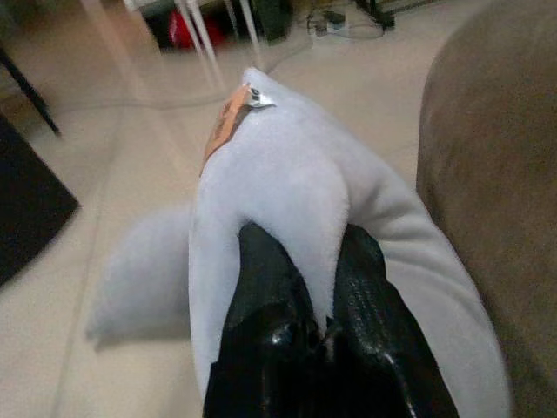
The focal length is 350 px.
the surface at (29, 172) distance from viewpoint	86.6 centimeters
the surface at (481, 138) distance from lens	19.3 centimeters
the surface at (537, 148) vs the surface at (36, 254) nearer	The surface at (537, 148)
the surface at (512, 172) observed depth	17.1 centimeters
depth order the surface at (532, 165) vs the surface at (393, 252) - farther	The surface at (532, 165)
